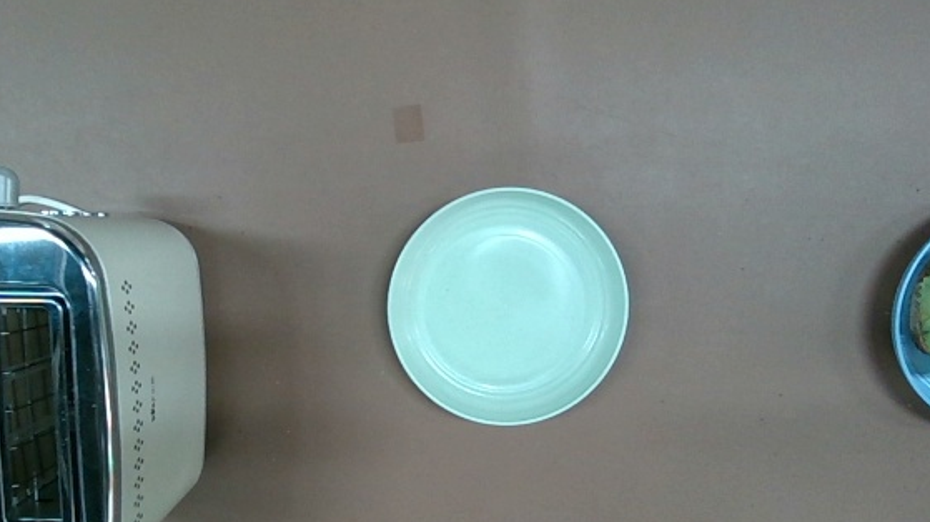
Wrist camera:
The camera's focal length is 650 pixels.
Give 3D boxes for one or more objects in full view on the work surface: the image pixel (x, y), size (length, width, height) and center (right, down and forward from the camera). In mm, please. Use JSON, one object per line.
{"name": "mint green plate", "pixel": [508, 306], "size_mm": [195, 194, 19], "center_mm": [35, 40, 551]}

